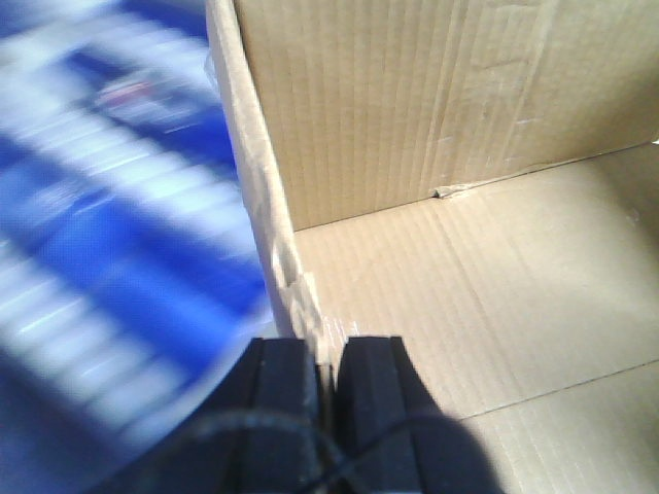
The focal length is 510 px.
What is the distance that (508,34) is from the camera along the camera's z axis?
26.3 centimetres

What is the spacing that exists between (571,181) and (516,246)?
0.07m

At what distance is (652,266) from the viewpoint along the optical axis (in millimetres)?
317

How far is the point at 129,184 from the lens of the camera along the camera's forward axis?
367 mm

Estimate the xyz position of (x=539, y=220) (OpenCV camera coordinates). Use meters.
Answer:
(0.147, -0.003, 0.337)

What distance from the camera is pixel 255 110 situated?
13.8 cm

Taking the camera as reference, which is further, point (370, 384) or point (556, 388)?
point (556, 388)

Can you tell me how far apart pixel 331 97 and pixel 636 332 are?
0.22 meters

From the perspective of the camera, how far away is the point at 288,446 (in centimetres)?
7.7

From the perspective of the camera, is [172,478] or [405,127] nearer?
[172,478]

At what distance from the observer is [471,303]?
307 millimetres

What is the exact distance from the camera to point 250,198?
0.13 m

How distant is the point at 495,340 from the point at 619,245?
11.0 cm

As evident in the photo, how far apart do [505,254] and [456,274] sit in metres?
0.04

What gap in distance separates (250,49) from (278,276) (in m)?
0.14

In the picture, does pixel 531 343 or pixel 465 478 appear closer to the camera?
pixel 465 478

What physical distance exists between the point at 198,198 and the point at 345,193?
0.12 metres

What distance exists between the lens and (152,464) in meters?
0.07

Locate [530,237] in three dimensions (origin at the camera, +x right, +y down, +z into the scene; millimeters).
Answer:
(139, 7, 330)

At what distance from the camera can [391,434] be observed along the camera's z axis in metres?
0.08

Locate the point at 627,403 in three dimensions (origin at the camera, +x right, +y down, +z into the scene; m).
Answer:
(0.168, 0.096, 0.275)
